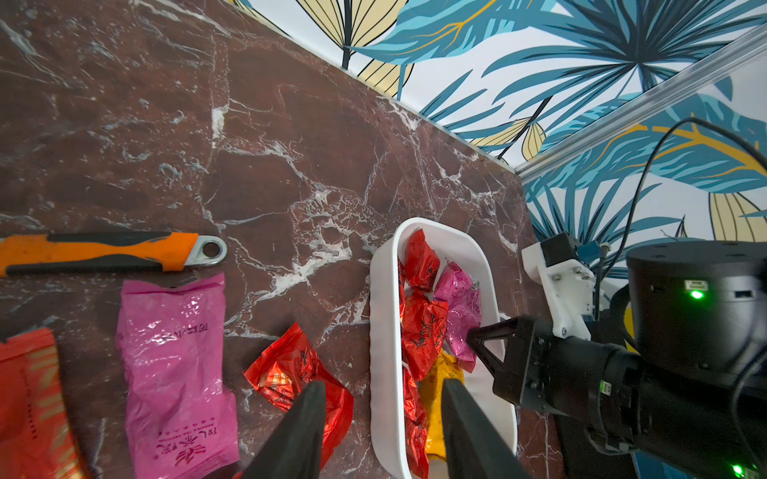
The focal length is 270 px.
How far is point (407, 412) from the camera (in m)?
0.244
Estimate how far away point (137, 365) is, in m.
0.156
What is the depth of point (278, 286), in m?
0.254
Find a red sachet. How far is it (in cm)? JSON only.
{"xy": [424, 320], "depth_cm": 29.0}
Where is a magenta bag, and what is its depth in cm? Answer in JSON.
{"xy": [182, 408], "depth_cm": 16.0}
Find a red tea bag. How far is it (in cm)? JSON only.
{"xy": [422, 260], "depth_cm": 30.1}
